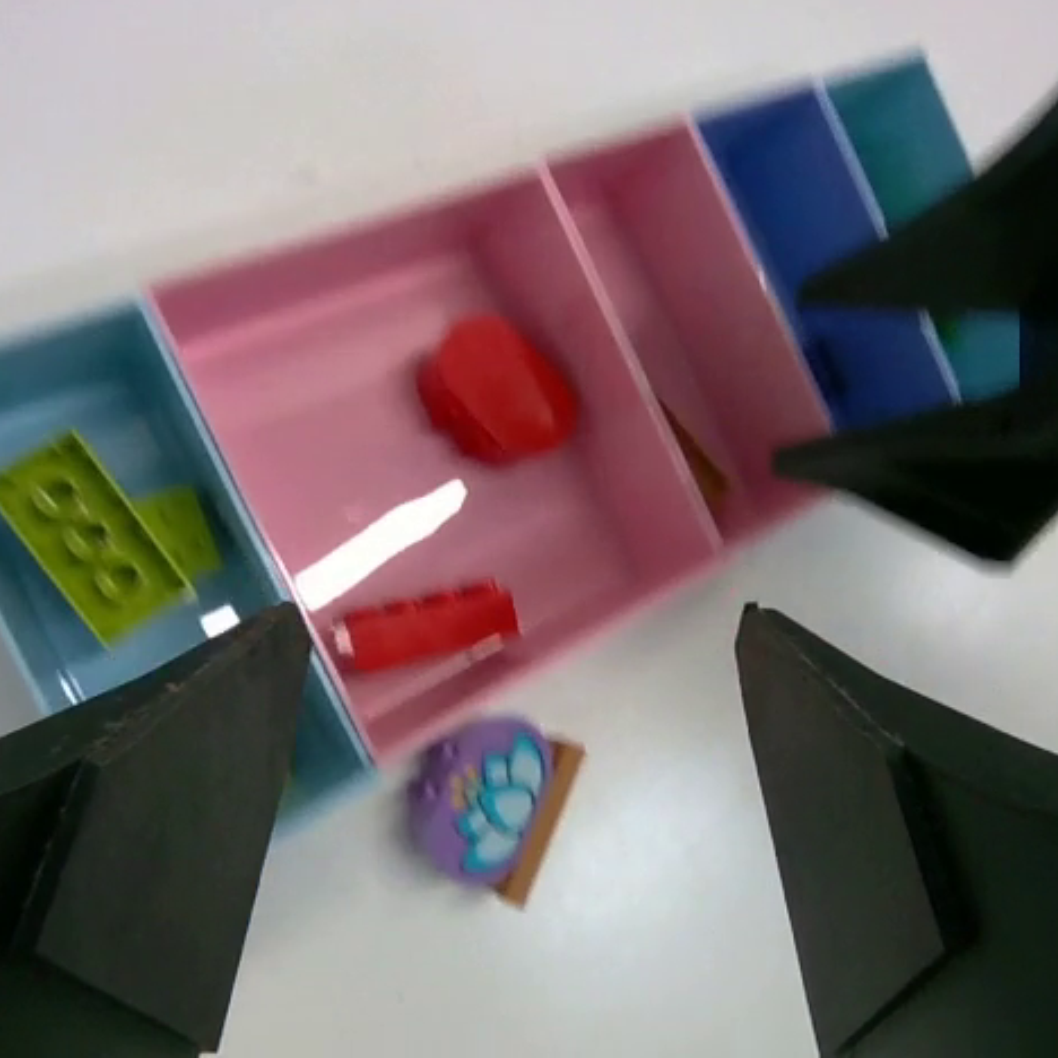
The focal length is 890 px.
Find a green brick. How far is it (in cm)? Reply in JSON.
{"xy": [87, 536], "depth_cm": 27.5}
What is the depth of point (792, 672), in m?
0.116
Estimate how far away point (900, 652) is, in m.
0.450
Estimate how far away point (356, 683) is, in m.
0.342
